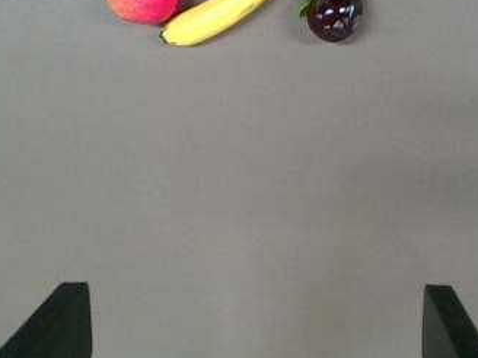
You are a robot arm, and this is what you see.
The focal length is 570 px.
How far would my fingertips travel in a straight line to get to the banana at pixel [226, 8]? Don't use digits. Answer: Four hundred fifty millimetres
